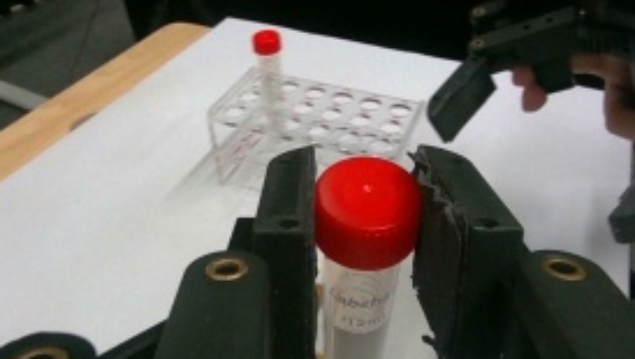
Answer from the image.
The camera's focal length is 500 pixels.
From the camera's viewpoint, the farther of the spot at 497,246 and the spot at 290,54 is the spot at 290,54.
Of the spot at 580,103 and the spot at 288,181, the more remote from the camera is the spot at 580,103.
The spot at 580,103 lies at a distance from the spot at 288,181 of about 0.514 metres.
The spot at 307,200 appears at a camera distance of 0.083 metres.
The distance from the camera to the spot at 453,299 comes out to 0.075 metres.
